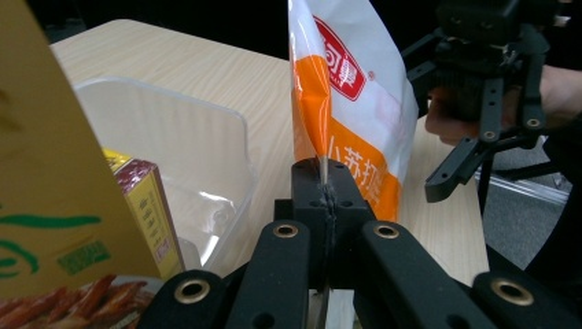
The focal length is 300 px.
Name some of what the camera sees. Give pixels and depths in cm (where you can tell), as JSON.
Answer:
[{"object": "small yellow box", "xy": [147, 204], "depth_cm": 12.7}, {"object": "yellow packet", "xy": [48, 172], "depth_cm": 8.3}, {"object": "clear plastic container", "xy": [179, 158]}]

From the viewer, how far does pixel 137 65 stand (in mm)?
412

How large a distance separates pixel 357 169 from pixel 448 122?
144mm

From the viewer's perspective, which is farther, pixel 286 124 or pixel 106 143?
pixel 286 124

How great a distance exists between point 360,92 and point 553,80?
6.71 inches

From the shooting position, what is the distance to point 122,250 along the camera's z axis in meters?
0.119

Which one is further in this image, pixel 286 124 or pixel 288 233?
pixel 286 124

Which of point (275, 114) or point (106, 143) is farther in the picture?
point (275, 114)

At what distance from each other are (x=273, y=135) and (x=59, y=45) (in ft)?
1.143

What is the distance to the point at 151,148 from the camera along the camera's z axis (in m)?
0.259

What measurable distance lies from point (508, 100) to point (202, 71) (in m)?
0.361

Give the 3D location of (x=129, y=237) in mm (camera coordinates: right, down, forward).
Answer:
(-63, 29, 116)

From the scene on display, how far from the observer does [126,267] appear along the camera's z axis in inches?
5.01

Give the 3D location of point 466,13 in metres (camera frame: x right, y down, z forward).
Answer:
(0.110, -0.096, 0.185)

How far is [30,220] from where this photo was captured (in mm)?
91

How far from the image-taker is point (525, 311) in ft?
0.169

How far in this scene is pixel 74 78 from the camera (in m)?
0.373

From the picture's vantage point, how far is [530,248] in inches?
41.08
